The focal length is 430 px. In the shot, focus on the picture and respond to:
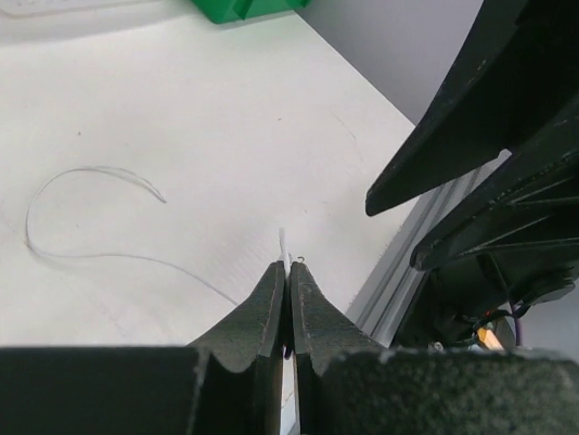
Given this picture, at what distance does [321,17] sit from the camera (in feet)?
2.251

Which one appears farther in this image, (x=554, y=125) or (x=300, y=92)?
(x=300, y=92)

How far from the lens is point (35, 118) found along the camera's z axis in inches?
12.70

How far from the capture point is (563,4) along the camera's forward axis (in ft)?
0.485

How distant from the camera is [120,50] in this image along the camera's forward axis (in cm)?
41.0

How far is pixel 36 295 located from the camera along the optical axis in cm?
25.6

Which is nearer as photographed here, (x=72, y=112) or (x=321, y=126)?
(x=72, y=112)

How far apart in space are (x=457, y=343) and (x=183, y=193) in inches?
11.57

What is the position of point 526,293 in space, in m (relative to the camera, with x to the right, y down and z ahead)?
(0.200, 0.064, 0.355)

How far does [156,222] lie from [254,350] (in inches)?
10.56

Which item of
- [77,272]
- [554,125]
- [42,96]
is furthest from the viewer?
[42,96]

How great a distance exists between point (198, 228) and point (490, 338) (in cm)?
32.9

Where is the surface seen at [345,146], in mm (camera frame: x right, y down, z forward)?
(67, -84, 508)

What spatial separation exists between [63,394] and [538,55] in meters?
0.181

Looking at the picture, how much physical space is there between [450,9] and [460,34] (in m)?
0.037

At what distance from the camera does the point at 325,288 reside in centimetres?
37.4

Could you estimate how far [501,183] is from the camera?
0.140 m

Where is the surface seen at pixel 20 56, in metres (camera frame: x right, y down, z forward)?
(-0.220, -0.131, 0.347)

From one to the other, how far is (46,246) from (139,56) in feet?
0.744

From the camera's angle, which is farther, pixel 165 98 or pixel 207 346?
pixel 165 98

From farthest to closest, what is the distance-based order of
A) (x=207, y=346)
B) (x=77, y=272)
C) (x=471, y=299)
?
(x=471, y=299) → (x=77, y=272) → (x=207, y=346)

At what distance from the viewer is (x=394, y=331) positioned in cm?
38.6

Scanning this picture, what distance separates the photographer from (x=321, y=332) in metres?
0.085
